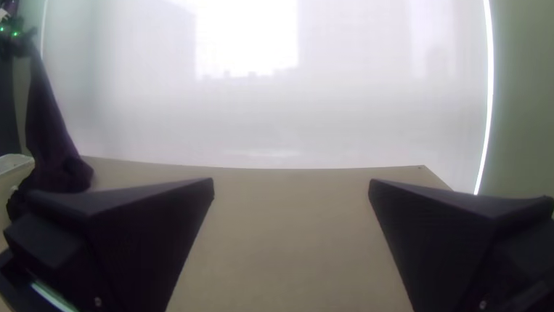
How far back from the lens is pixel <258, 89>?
The camera is 648 millimeters from pixel <258, 89>.
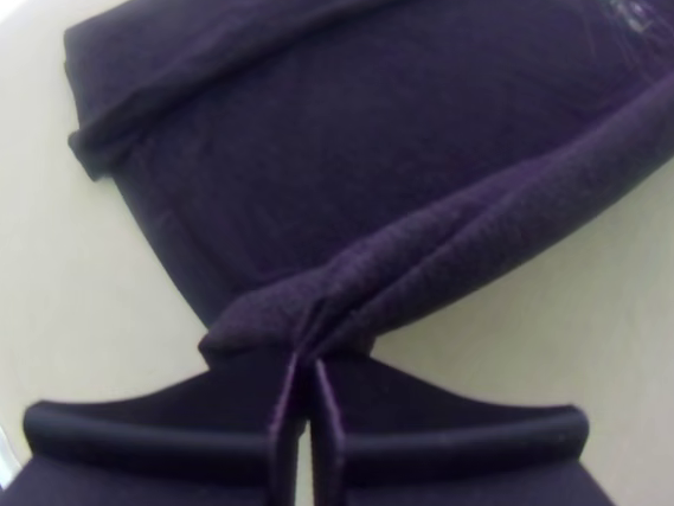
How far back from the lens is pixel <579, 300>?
The camera is 225 millimeters from pixel <579, 300>.
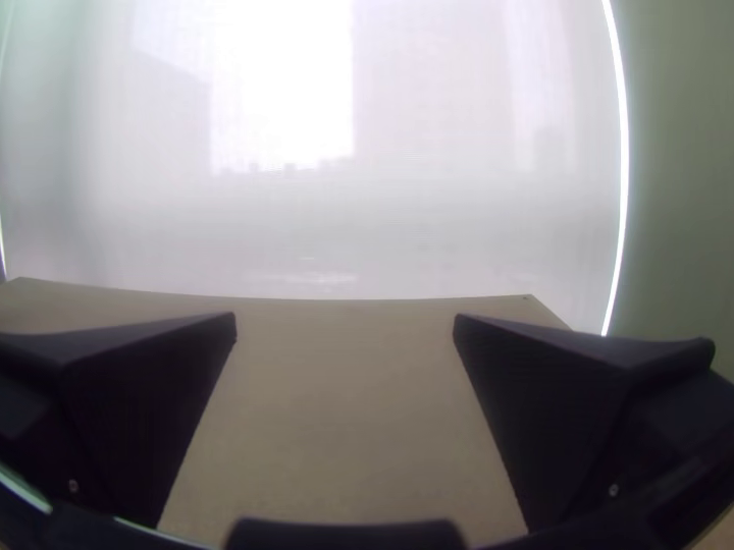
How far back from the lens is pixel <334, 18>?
The camera is 536 millimeters from pixel <334, 18>.
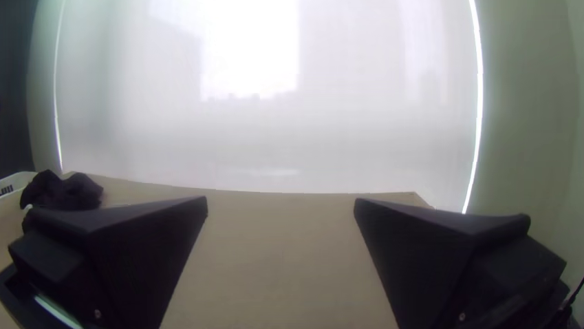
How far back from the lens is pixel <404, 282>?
The camera is 68 millimeters from pixel <404, 282>.
